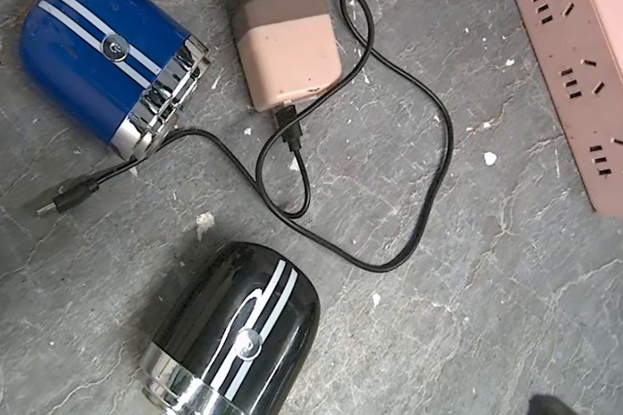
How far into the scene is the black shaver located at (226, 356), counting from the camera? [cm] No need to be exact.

Seen from the camera, the black shaver located at (226, 356) lies at a depth of 20 centimetres.

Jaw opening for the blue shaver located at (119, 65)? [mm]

The true width of the blue shaver located at (119, 65) is 65 millimetres.

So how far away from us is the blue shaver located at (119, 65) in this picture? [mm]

The depth of the blue shaver located at (119, 65) is 207 millimetres.

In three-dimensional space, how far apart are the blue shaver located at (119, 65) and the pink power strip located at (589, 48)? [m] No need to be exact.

As the crow flies, the blue shaver located at (119, 65) to the pink power strip located at (589, 48) is 0.24 metres.

